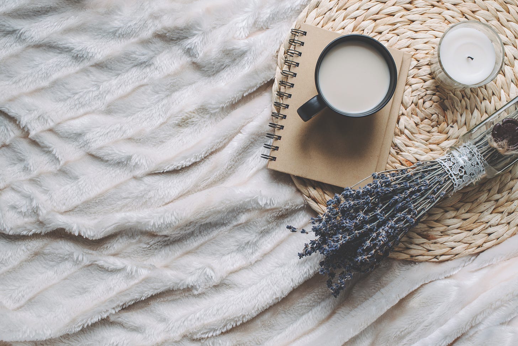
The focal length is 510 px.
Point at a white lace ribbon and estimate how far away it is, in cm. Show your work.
Pixel: (463, 165)
Endpoints: (446, 171), (483, 158)
Size in the image = √((483 - 446)² + (171 - 158)²) = 39 px
Actual size ≈ 4.3 cm
Distance = focal length × actual size / size in the image = 510 × 4.3 / 39 = 56.2 cm
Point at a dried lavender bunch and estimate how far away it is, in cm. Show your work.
Pixel: (372, 220)
Endpoints: (299, 257), (439, 167)
Size in the image = √((439 - 299)² + (257 - 167)²) = 166 px
Actual size ≈ 17.7 cm
Distance = focal length × actual size / size in the image = 510 × 17.7 / 166 = 54.4 cm
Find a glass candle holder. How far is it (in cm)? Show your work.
Pixel: (468, 56)
Endpoints: (435, 78), (497, 34)
Size in the image = √((497 - 435)² + (78 - 34)²) = 76 px
Actual size ≈ 8.5 cm
Distance = focal length × actual size / size in the image = 510 × 8.5 / 76 = 57.0 cm
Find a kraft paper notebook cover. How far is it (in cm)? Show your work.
Pixel: (330, 129)
Endpoints: (305, 24), (344, 185)
Size in the image = √((344 - 305)² + (185 - 24)²) = 166 px
Actual size ≈ 19.1 cm
Distance = focal length × actual size / size in the image = 510 × 19.1 / 166 = 58.7 cm
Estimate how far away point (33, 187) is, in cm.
60.8
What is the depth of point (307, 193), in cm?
60.0
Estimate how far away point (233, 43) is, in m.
0.607
